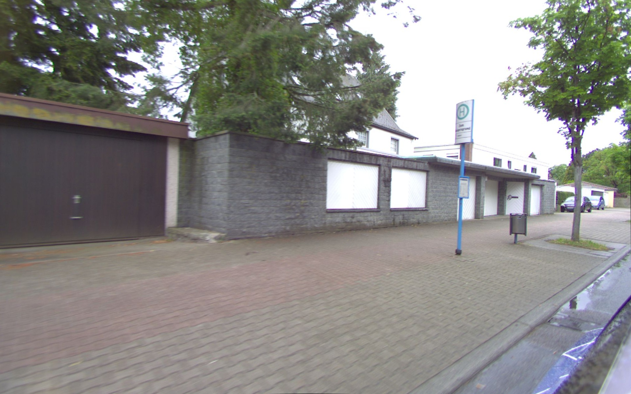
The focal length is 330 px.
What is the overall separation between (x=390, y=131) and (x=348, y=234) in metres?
14.7

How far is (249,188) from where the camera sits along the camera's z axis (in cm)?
763

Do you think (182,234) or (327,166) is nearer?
(182,234)

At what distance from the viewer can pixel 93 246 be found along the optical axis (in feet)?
22.4

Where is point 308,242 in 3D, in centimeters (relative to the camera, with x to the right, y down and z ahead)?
(-8, 109, 749)

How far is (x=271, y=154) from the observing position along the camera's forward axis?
8022 mm

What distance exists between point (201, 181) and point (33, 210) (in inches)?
131

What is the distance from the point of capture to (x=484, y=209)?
60.1 feet

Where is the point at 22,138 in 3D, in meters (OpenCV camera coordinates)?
(-5.66, -1.04, 6.40)

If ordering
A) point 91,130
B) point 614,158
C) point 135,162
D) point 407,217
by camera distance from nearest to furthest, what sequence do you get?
point 91,130
point 135,162
point 407,217
point 614,158

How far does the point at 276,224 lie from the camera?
8130mm

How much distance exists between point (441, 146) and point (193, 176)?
3308 cm

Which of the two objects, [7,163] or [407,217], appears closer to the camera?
[7,163]

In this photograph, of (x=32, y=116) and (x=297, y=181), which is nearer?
(x=32, y=116)

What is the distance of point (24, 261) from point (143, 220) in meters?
2.82

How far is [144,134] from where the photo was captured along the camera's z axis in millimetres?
7768

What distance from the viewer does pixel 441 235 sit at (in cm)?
988

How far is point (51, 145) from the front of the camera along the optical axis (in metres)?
6.68

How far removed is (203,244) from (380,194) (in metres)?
6.13

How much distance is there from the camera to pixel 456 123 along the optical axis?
7371mm

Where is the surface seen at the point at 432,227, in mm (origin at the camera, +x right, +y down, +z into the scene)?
(4300, 1165, 11581)

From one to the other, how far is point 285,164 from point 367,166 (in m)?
3.34

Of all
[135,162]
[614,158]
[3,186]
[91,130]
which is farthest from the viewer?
[614,158]
